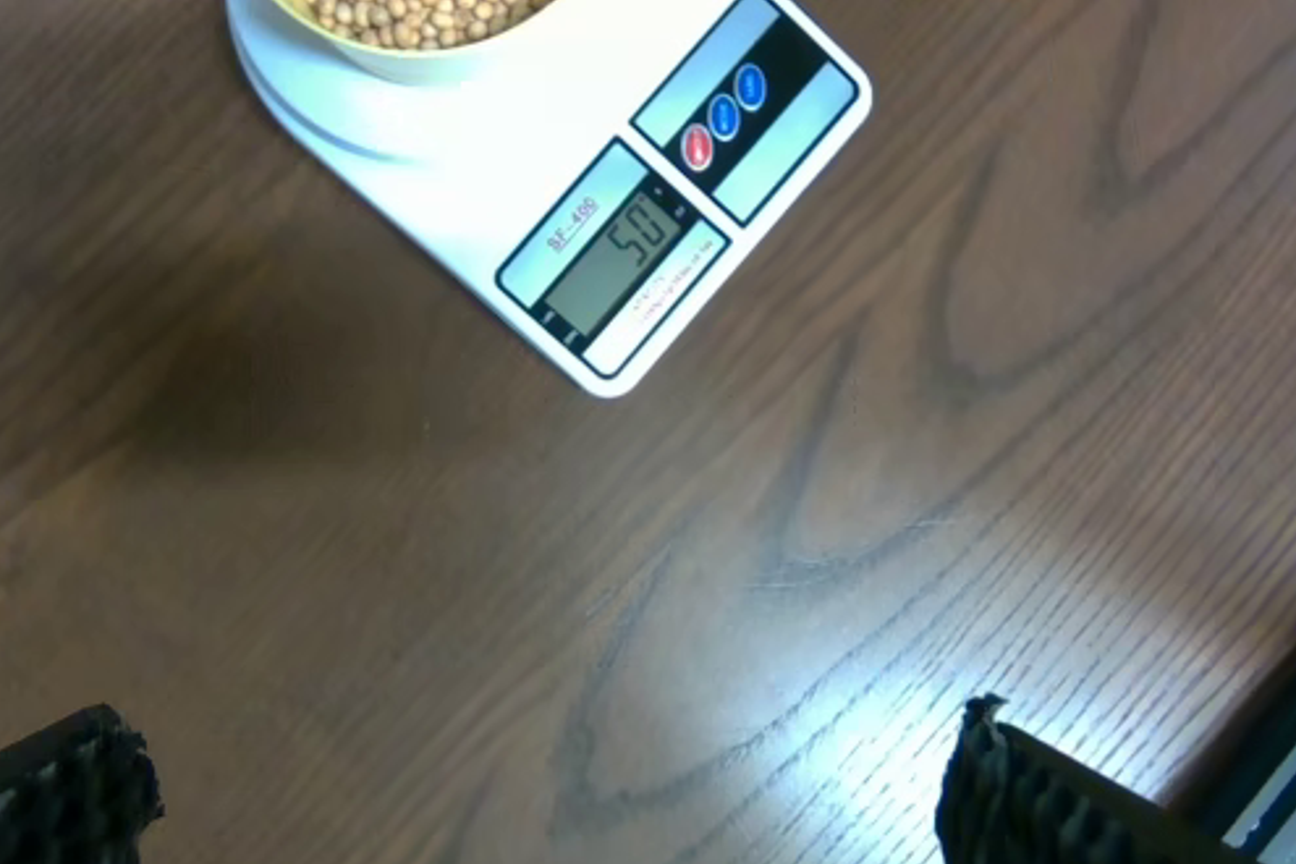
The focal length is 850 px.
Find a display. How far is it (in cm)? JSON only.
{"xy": [634, 242], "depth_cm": 29.8}
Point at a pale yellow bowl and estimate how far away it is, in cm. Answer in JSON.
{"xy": [420, 66], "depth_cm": 24.9}
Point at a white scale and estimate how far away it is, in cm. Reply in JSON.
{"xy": [587, 176], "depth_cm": 29.6}
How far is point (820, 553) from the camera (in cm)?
31.1
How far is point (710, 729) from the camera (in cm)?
30.8
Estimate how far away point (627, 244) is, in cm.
29.8
